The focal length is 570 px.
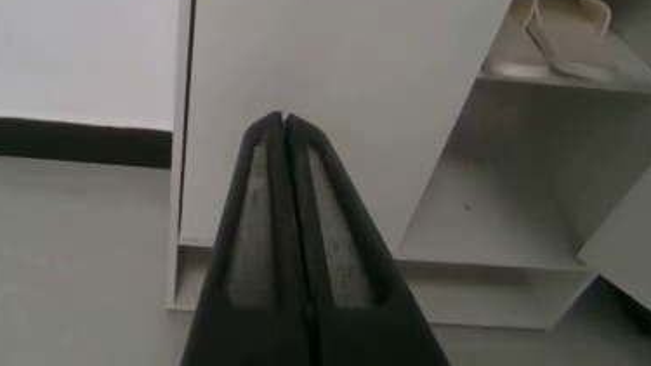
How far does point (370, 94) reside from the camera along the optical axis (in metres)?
0.546

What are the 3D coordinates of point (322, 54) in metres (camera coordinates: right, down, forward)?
(-0.005, -0.114, 0.505)

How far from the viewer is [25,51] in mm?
782

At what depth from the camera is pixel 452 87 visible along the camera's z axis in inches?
21.96

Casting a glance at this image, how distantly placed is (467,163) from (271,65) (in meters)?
0.489

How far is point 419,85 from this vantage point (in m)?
0.549

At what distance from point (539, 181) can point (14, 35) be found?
0.811 meters

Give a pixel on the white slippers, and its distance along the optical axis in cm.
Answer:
(563, 26), 73.3 cm

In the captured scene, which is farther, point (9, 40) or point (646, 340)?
point (646, 340)

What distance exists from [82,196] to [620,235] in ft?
2.499

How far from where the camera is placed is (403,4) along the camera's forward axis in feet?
1.593

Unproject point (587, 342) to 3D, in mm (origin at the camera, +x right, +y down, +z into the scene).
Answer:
(385, 237, 929)

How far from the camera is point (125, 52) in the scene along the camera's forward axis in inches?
31.85

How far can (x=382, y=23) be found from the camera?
19.44 inches

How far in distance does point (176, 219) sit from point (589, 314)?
690 mm

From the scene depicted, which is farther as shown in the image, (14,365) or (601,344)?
(601,344)

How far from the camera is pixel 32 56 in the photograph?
79.0 centimetres
